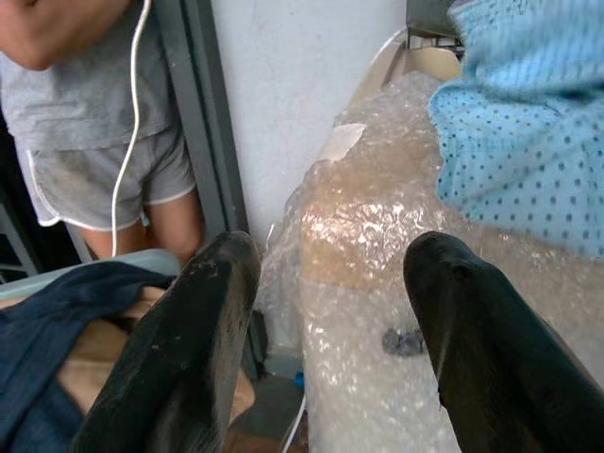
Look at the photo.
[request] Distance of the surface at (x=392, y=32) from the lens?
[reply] 57.7 cm
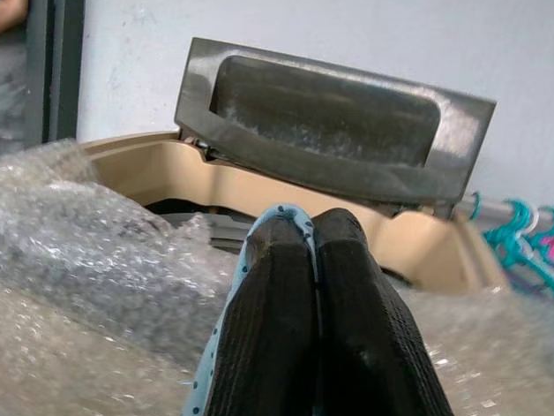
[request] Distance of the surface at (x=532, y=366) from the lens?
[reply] 18.2 cm
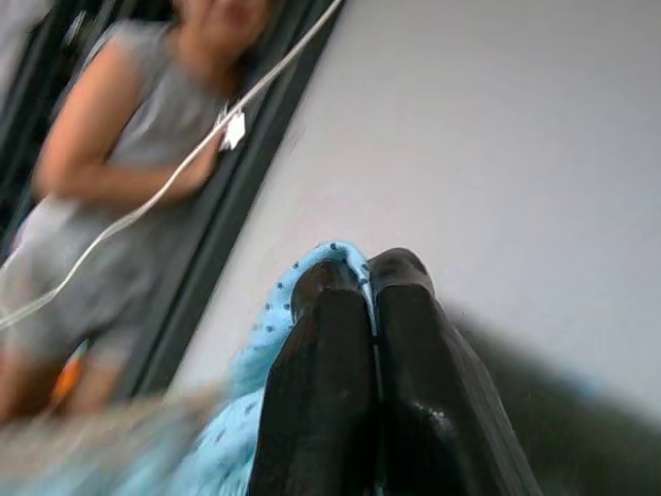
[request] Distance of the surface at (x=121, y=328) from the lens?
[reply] 82.5 cm
